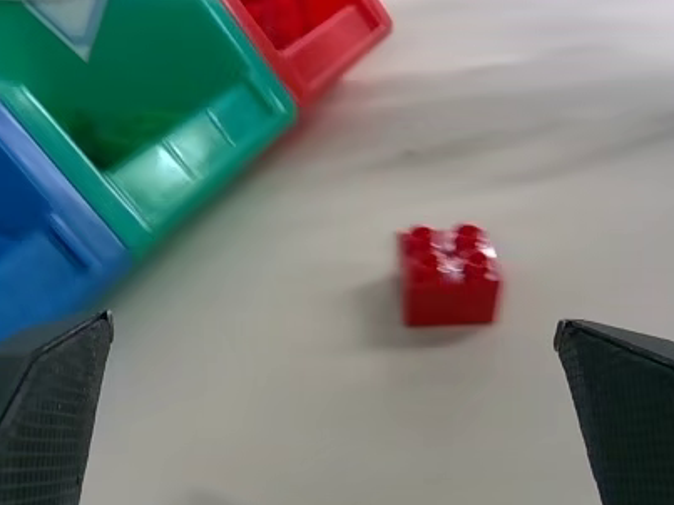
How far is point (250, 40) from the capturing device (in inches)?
11.67

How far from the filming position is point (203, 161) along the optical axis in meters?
0.26

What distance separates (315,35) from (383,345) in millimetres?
175

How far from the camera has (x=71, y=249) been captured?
0.20m

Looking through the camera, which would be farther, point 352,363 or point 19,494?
point 352,363

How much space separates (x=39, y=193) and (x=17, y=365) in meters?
0.15

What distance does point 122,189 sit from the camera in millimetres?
226

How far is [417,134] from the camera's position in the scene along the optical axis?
13.79 inches

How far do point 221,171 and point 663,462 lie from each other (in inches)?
8.29

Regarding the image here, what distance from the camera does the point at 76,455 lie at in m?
0.08

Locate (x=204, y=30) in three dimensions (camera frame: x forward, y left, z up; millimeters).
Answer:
(295, 59, 98)

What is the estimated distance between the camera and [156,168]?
0.788 feet

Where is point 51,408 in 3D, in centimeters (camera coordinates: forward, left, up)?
(7.2, 3.3, -1.8)

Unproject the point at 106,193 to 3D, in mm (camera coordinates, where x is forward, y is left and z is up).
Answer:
(218, 77, 20)

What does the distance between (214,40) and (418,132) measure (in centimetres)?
11.5

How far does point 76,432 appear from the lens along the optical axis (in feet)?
0.27

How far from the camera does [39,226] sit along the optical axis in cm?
21.3

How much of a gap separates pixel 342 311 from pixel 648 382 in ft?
0.54

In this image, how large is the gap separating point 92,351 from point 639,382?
7.2 centimetres

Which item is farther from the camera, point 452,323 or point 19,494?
point 452,323

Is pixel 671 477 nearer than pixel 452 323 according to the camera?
Yes
